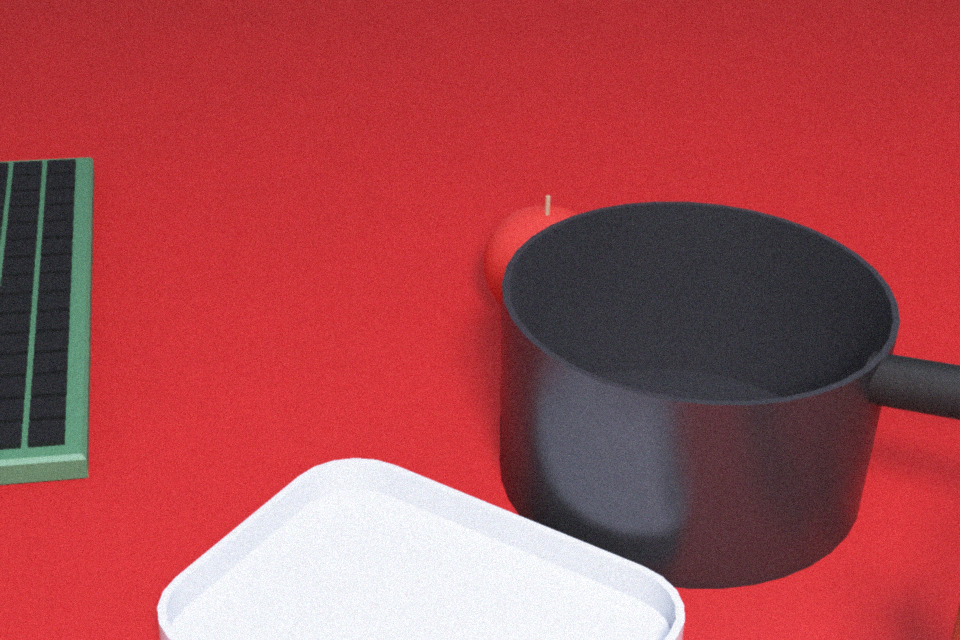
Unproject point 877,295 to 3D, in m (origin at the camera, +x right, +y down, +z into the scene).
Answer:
(0.175, -0.011, 0.759)

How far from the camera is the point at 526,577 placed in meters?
0.721

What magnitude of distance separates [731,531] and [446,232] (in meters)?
0.328

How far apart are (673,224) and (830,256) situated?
76 mm

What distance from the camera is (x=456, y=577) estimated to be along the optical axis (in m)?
0.720

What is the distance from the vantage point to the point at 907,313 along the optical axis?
36.20 inches

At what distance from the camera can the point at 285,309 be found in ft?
2.963

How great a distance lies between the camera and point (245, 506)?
2.496 ft

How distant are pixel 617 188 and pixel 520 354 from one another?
0.334 m

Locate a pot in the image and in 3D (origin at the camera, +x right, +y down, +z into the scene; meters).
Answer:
(702,340), at (0.109, 0.010, 0.848)

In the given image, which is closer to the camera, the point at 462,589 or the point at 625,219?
the point at 462,589

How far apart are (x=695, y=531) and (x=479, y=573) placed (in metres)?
0.092

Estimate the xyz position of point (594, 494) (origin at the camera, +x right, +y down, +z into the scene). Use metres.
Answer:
(0.047, 0.072, 0.712)

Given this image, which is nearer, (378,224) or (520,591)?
(520,591)

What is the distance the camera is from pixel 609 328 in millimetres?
840

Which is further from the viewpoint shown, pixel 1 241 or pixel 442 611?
pixel 1 241

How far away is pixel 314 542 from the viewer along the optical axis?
0.736 m

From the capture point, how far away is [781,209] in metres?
1.016
